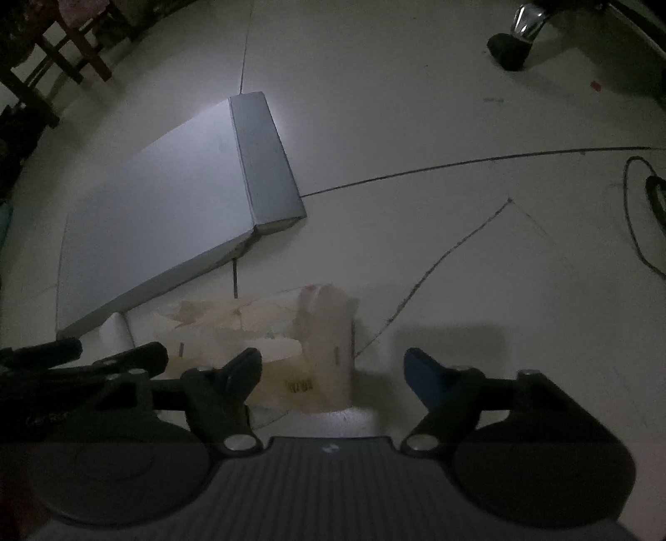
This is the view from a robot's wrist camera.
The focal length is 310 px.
What is the depth value of the spot at pixel (323, 136)?
=> The depth is 0.343m.
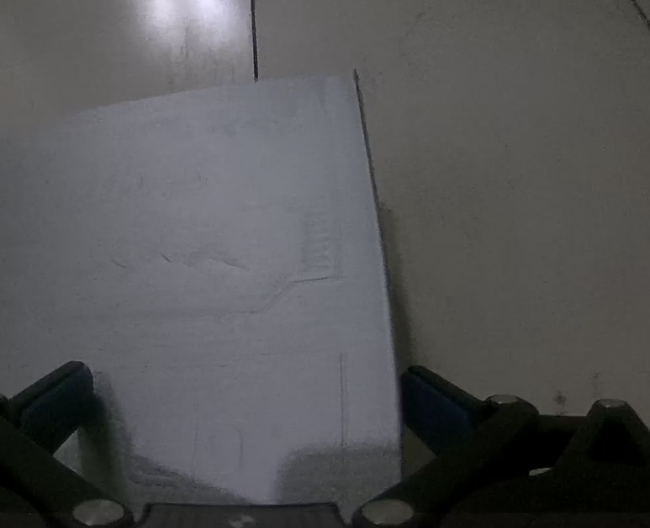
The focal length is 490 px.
What is the depth value of the spot at pixel (85, 154)?
=> The depth is 0.188m.
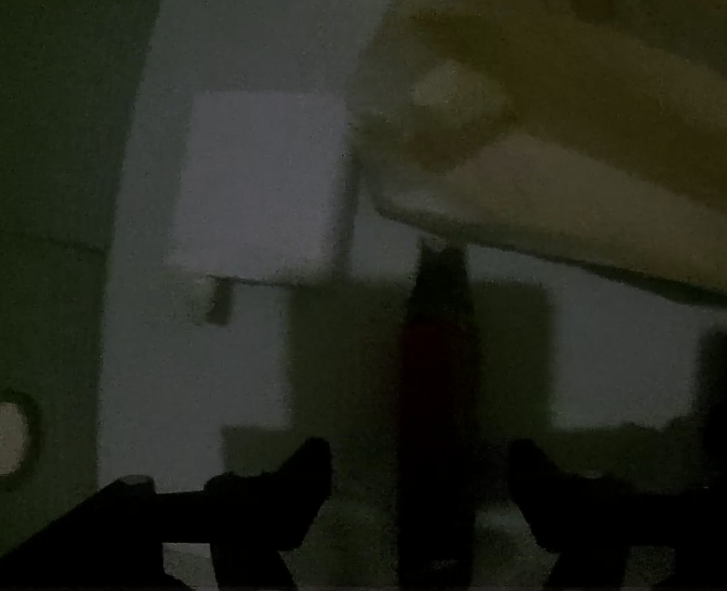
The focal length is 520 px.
What is the depth value of the spot at pixel (361, 537)?
=> The depth is 0.169m.
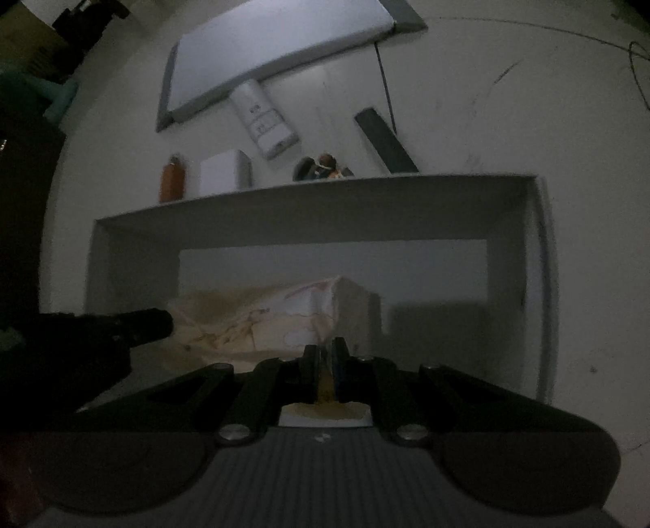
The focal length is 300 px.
What is the depth value of the spot at pixel (267, 139)?
=> The depth is 0.314m.
